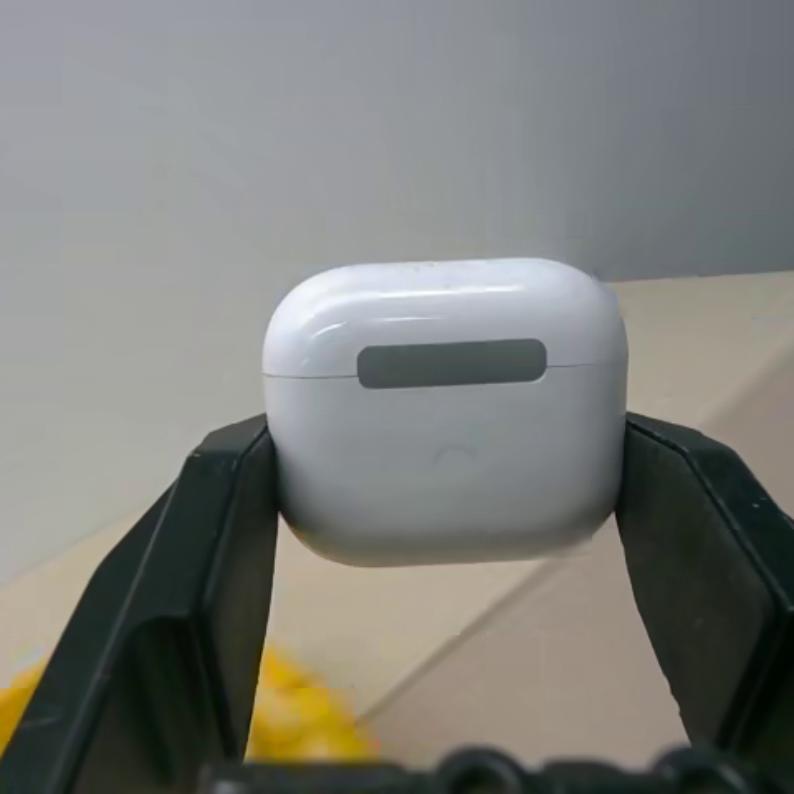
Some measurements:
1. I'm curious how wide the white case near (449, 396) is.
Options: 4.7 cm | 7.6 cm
4.7 cm
